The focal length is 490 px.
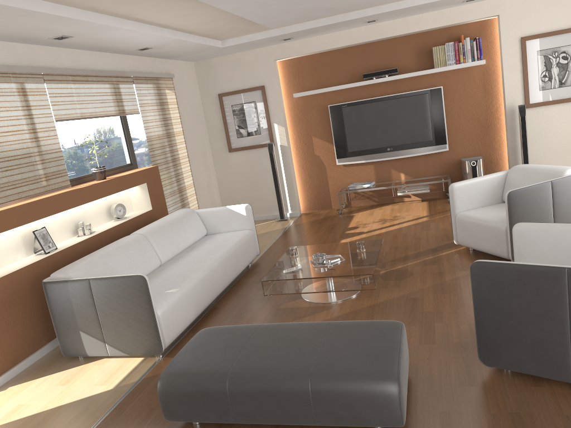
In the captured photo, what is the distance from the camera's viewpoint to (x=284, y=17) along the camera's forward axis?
16.6 ft

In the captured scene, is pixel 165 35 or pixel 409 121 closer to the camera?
pixel 165 35

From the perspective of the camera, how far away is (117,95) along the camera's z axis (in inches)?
214

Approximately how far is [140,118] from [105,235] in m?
2.03

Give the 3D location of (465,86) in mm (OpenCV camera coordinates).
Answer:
(2455, -1741, 6729)

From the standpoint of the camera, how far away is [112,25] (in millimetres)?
4164

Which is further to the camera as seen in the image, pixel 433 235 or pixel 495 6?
pixel 495 6

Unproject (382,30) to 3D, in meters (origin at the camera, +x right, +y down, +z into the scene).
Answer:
(1.29, -2.45, 6.60)

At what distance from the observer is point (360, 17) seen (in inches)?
232

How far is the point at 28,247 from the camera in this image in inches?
168

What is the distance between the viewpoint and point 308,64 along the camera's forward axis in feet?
23.6

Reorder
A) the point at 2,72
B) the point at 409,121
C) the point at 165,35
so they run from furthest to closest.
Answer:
the point at 409,121, the point at 165,35, the point at 2,72

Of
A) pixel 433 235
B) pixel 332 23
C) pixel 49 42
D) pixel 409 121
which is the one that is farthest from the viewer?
pixel 409 121

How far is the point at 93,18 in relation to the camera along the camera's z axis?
12.9 feet

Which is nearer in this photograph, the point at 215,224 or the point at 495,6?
the point at 215,224

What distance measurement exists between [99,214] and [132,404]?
2.67 metres

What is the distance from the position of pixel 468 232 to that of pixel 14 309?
3875mm

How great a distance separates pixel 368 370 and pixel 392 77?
524cm

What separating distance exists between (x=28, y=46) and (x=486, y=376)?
438 cm

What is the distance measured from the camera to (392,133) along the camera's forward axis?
7.04 meters

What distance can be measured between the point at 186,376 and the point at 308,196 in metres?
5.29

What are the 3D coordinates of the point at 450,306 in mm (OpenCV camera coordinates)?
(1207, 680, 3623)

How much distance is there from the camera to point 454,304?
3647 mm
